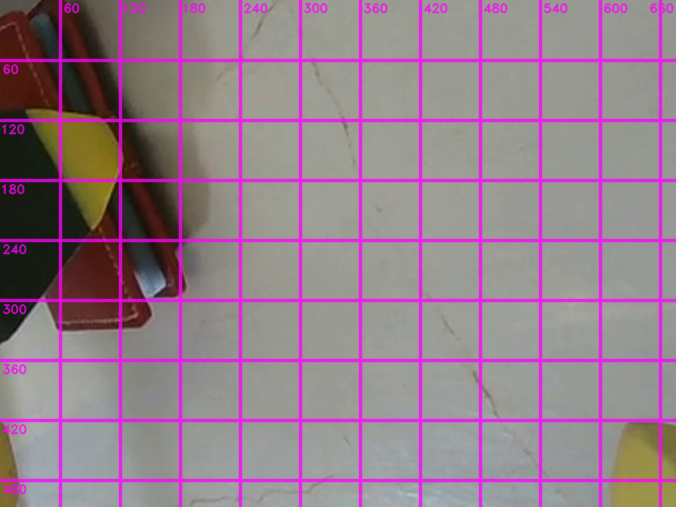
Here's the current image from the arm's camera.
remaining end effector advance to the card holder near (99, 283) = 14.2 cm
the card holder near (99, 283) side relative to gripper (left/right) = left
